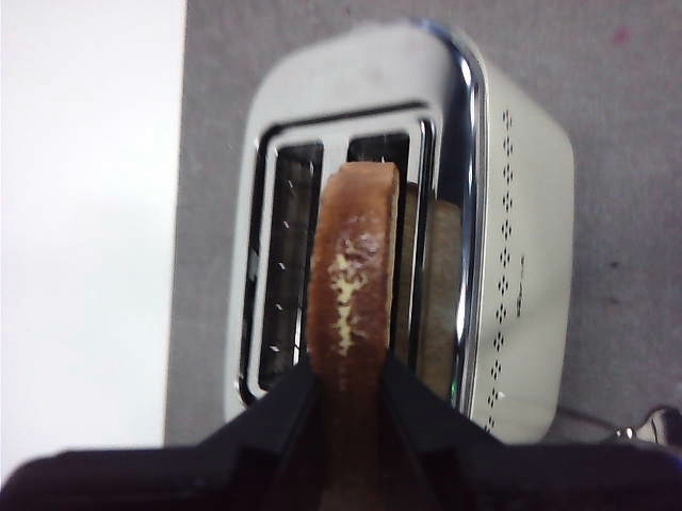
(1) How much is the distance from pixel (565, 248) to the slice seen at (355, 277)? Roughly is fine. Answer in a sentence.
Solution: The straight-line distance between pixel (565, 248) and the slice seen at (355, 277) is 25 centimetres.
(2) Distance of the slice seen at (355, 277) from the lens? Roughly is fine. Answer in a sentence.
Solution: Seen from the camera, the slice seen at (355, 277) lies at a depth of 10 centimetres.
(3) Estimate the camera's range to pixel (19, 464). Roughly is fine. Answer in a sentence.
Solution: The distance between the lens and pixel (19, 464) is 52 centimetres.
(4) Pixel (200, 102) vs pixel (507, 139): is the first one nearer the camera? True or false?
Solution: false
